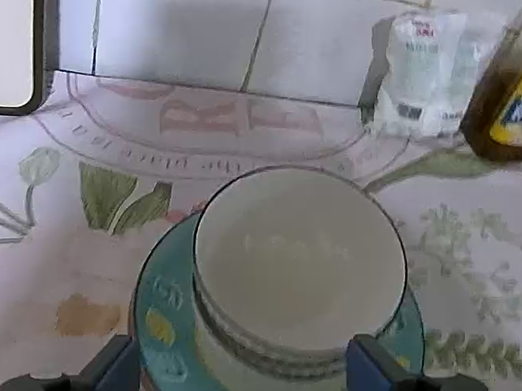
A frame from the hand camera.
In reality, the small white bowl seen at (298,258) is 4.4in wide.
The small white bowl seen at (298,258) lies at roughly 12.2in from the camera.
